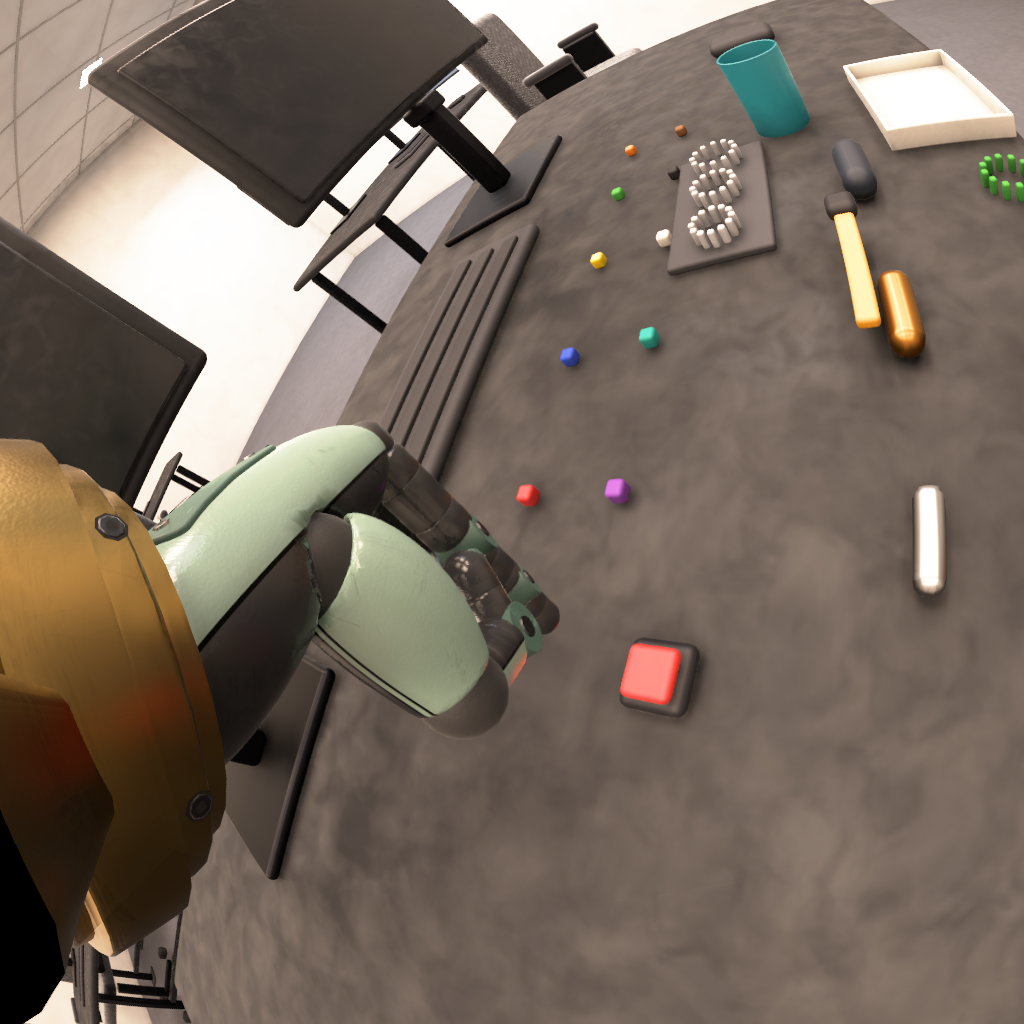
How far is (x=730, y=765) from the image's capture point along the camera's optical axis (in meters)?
0.18

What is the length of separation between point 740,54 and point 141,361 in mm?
626

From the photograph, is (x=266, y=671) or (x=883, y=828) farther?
(x=883, y=828)

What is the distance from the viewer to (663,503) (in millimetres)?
268

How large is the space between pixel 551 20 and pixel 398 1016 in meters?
4.49

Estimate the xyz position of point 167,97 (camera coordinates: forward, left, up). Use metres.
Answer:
(0.303, 0.361, 0.434)

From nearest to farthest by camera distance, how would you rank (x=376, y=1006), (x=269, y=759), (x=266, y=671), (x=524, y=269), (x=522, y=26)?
(x=266, y=671) → (x=376, y=1006) → (x=269, y=759) → (x=524, y=269) → (x=522, y=26)

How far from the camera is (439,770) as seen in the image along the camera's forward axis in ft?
0.94

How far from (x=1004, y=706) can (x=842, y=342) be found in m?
0.20

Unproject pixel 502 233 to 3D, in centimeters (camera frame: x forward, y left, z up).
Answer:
(60.7, 1.3, 37.8)

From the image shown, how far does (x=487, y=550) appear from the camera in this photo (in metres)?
0.13

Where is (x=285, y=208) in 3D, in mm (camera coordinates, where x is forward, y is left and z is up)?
(431, 244, 327)

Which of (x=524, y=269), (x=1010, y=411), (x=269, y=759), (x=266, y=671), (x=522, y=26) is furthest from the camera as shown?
(x=522, y=26)

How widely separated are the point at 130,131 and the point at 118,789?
6739 millimetres

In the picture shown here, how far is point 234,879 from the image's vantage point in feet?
1.25

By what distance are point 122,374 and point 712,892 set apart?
0.53 m

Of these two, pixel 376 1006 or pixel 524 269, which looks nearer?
pixel 376 1006

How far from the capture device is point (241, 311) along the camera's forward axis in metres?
4.52

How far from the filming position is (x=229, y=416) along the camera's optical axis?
449.5 centimetres

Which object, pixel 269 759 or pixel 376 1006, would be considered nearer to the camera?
pixel 376 1006

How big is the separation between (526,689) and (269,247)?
6066 millimetres

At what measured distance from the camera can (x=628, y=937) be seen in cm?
16.7

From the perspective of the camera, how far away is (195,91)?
32.3cm
